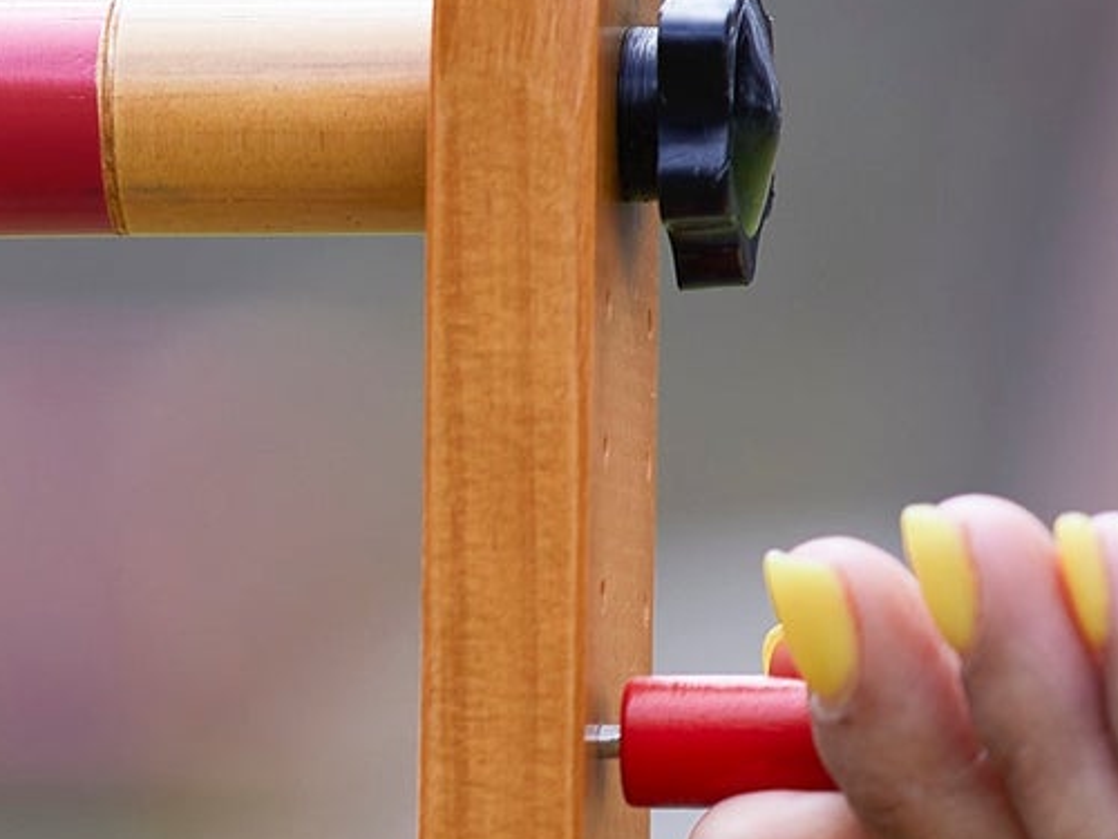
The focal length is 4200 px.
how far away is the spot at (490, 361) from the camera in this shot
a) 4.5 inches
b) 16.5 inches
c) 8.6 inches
b

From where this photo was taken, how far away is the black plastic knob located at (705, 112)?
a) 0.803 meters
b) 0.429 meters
b

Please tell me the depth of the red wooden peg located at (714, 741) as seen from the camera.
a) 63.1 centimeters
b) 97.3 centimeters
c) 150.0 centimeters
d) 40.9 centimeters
d

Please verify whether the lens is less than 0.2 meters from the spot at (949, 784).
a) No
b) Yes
a

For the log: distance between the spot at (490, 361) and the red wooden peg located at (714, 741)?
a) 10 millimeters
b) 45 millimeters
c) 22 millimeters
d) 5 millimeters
b

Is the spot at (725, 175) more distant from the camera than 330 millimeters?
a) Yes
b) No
a

